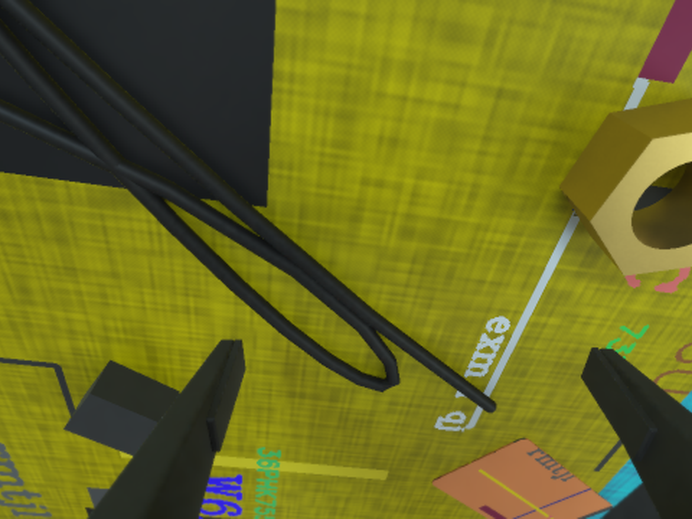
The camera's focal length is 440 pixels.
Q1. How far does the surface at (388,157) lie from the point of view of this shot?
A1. 12.1 centimetres

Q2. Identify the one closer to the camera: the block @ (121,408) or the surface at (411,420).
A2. The block @ (121,408)

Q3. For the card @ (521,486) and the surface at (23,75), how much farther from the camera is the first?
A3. 11.0 centimetres

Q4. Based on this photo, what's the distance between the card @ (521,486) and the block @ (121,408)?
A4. 18.6 centimetres

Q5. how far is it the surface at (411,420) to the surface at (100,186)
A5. 14.7 centimetres

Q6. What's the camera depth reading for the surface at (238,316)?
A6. 15.5 centimetres

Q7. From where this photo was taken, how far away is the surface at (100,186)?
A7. 12.7 centimetres

